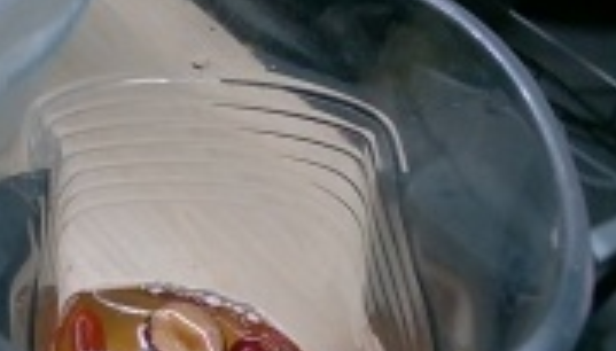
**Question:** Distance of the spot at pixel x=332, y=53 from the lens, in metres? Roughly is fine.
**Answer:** ~0.13 m.

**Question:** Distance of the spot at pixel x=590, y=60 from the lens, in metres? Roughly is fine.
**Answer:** ~2.31 m.

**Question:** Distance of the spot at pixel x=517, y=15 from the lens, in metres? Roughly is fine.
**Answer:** ~2.39 m.

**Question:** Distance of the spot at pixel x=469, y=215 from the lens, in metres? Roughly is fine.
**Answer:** ~0.11 m.

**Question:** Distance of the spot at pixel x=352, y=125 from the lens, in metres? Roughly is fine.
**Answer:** ~0.14 m.

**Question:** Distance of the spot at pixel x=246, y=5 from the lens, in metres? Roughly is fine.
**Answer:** ~0.12 m.

